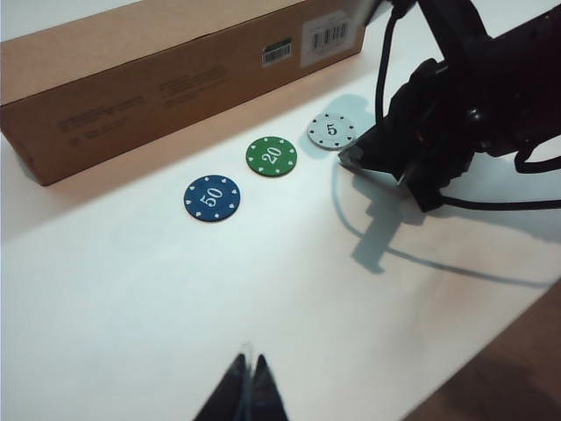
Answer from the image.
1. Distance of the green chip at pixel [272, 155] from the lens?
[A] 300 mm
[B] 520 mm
A
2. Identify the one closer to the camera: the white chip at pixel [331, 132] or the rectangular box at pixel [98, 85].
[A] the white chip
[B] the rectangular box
B
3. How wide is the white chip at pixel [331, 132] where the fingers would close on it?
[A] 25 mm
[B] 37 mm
B
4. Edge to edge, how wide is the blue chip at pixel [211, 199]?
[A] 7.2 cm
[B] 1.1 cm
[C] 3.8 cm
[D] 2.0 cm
C
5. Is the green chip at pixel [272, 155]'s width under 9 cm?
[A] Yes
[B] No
A
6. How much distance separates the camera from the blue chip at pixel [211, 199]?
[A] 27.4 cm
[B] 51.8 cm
A
